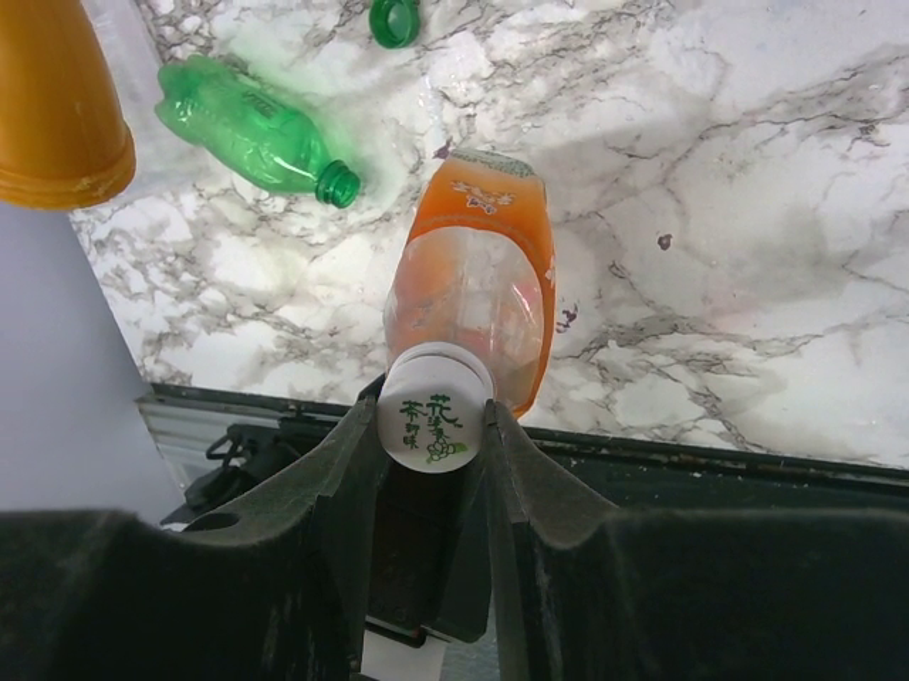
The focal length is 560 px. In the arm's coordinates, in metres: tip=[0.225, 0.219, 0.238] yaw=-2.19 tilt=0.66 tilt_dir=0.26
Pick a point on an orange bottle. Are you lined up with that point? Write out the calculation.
Orange bottle: pixel (472, 298)
Spot straight below the gripper: (437, 417)
Error right in the picture ≈ -0.012 m (measured in the arm's xy plane; from this camera angle, the point appears right of the landing spot)
Error up in the picture ≈ 0.017 m
Picture right, in the arm's axes = (cos(yaw), sin(yaw)) = (cos(-2.19), sin(-2.19)) = (-0.580, -0.814)
Picture up, in the arm's axes = (-sin(yaw), cos(yaw)) = (0.814, -0.580)
Move = error right × picture right + error up × picture up = -0.012 × (-0.580, -0.814) + 0.017 × (0.814, -0.580) = (0.021, 0.000) m
Goal = tip + move = (0.225, 0.219) + (0.021, 0.000) = (0.246, 0.219) m
Length of the move = √(0.021² + 0.000²) = 0.021 m
Lined up (within 0.02 m)? 0.021 ≥ 0.02, so no
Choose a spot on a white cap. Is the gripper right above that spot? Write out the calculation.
White cap: pixel (436, 389)
Spot straight below the gripper: (437, 417)
Error right in the picture ≈ 0.002 m
Error up in the picture ≈ 0.011 m
Picture right, in the arm's axes = (cos(yaw), sin(yaw)) = (cos(-2.19), sin(-2.19)) = (-0.580, -0.814)
Picture up, in the arm's axes = (-sin(yaw), cos(yaw)) = (0.814, -0.580)
Move = error right × picture right + error up × picture up = 0.002 × (-0.580, -0.814) + 0.011 × (0.814, -0.580) = (0.008, -0.008) m
Goal = tip + move = (0.225, 0.219) + (0.008, -0.008) = (0.233, 0.211) m
Length of the move = √(0.008² + (-0.008)²) = 0.011 m
Lined up (within 0.02 m)? 0.011 < 0.02, so yes
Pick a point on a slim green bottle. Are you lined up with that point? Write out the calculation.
Slim green bottle: pixel (213, 107)
Spot straight below the gripper: (437, 417)
Error right in the picture ≈ -0.285 m
Error up in the picture ≈ 0.064 m
Picture right, in the arm's axes = (cos(yaw), sin(yaw)) = (cos(-2.19), sin(-2.19)) = (-0.580, -0.814)
Picture up, in the arm's axes = (-sin(yaw), cos(yaw)) = (0.814, -0.580)
Move = error right × picture right + error up × picture up = -0.285 × (-0.580, -0.814) + 0.064 × (0.814, -0.580) = (0.217, 0.195) m
Goal = tip + move = (0.225, 0.219) + (0.217, 0.195) = (0.442, 0.414) m
Length of the move = √(0.217² + 0.195²) = 0.292 m
Lined up (within 0.02 m)? 0.292 ≥ 0.02, so no
